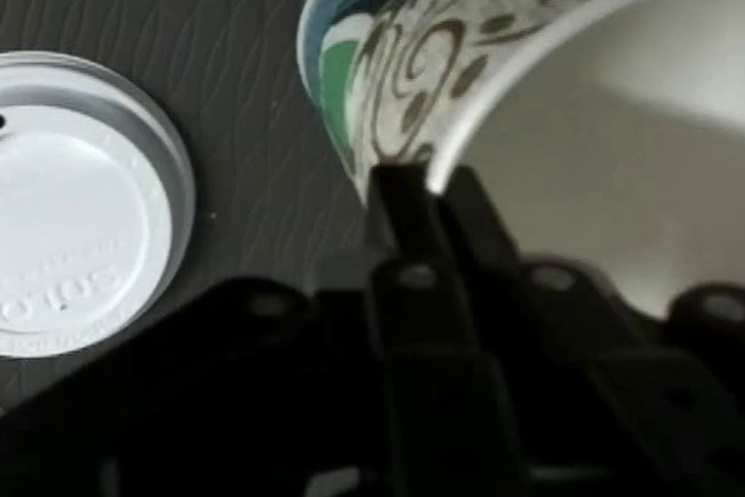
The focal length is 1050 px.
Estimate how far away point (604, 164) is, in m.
0.214
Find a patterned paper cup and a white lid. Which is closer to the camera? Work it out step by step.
Patterned paper cup: pixel (662, 102), depth ≈ 20.5 cm
White lid: pixel (29, 187), depth ≈ 28.3 cm
Comparison: 20.5 < 28.3
Closer to the camera: patterned paper cup
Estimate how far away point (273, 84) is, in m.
0.303
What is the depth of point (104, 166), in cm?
28.5
